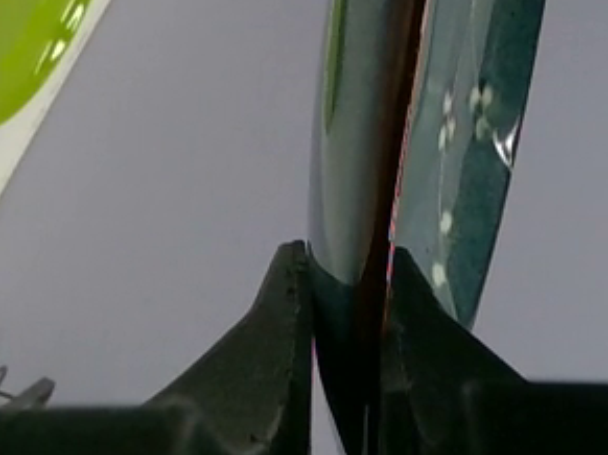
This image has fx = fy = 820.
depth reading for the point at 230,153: 0.696 m
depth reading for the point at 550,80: 0.685 m
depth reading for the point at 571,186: 0.692 m
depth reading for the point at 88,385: 0.697 m
